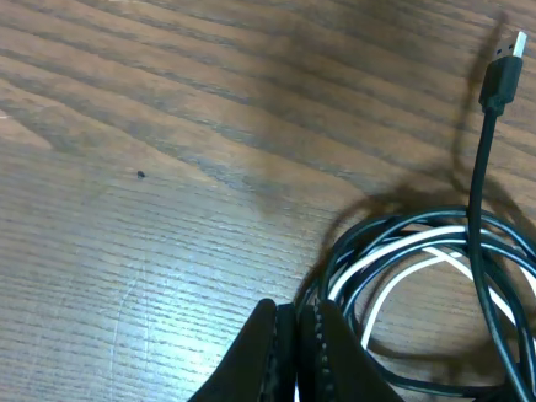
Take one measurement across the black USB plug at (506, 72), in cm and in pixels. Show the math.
Real size ≈ 1.3 cm
Opposite edges: (486, 67), (519, 75)
Apparent size = √((519 - 486)² + (75 - 67)²) = 34 px
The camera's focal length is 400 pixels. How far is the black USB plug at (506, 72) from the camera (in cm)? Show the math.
Distance = focal length × real size / apparent size = 400 × 1.3 / 34 = 15.3 cm
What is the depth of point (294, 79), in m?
0.177
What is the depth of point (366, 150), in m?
0.180
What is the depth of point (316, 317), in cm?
8.4
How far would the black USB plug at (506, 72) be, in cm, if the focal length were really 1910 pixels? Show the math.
Distance = focal length × real size / apparent size = 1910 × 1.3 / 34 = 73.0 cm
